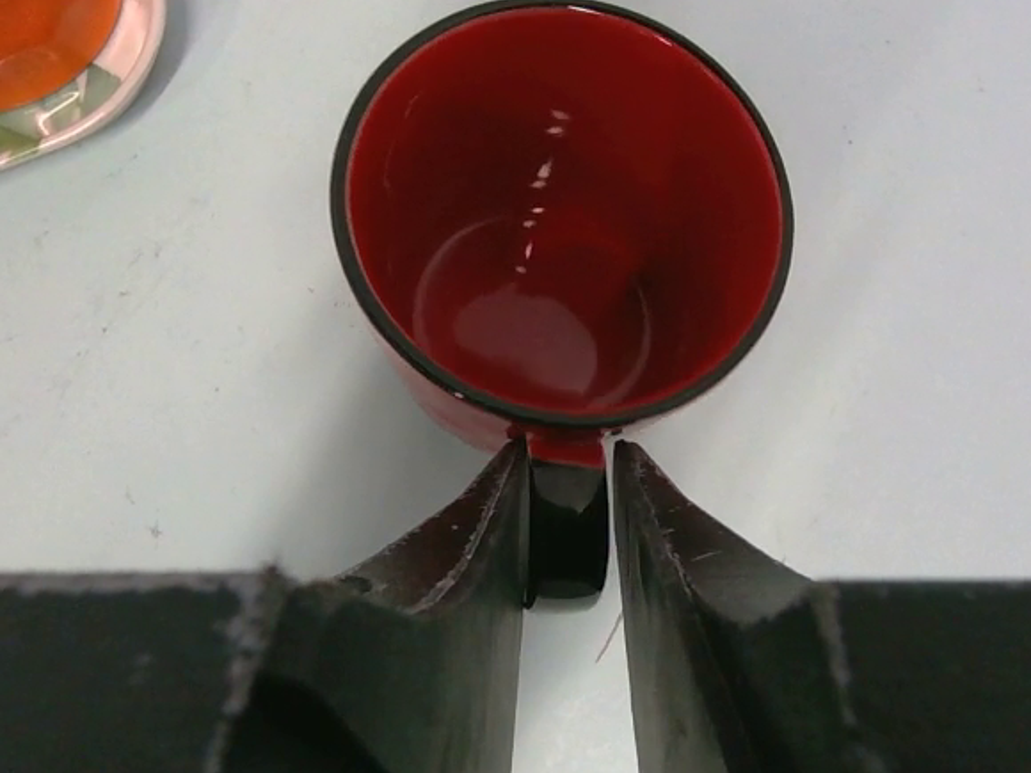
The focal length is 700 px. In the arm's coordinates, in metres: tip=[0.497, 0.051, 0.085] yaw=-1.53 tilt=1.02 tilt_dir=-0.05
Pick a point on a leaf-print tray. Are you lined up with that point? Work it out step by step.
Leaf-print tray: pixel (73, 112)
Going straight down, the gripper lands at: (571, 458)
Gap right in the image ≈ -0.139 m
Gap up in the image ≈ 0.101 m
Image right, in the arm's axes = (cos(yaw), sin(yaw)) = (cos(-1.53), sin(-1.53)) = (0.041, -0.999)
Image up, in the arm's axes = (-sin(yaw), cos(yaw)) = (0.999, 0.041)
Move = gap right × image right + gap up × image up = -0.139 × (0.041, -0.999) + 0.101 × (0.999, 0.041) = (0.095, 0.143) m
New position = tip + move = (0.497, 0.051) + (0.095, 0.143) = (0.592, 0.194) m
Length of the move = √(0.095² + 0.143²) = 0.172 m
Lined up (within 0.02 m)? 0.172 ≥ 0.02, so no
